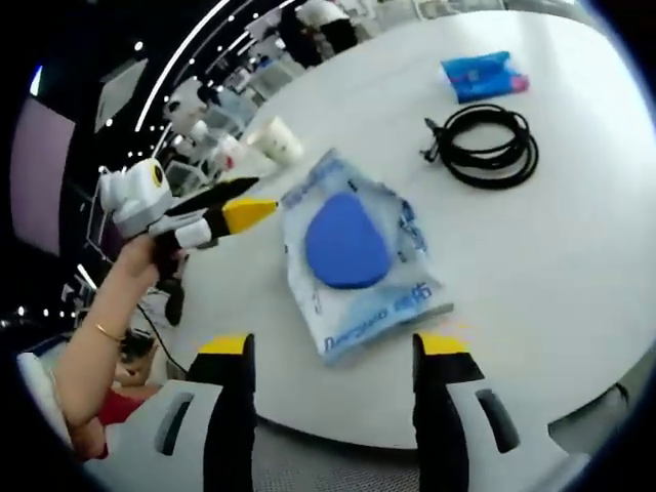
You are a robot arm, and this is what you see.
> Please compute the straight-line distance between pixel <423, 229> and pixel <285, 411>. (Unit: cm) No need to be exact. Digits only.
21
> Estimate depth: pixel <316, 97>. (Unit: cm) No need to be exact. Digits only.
49
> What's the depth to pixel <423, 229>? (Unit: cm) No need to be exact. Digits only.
17
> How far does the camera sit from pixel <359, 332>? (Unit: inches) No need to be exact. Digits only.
5
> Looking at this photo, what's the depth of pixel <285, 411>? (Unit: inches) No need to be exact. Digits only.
6
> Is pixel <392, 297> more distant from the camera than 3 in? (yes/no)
yes
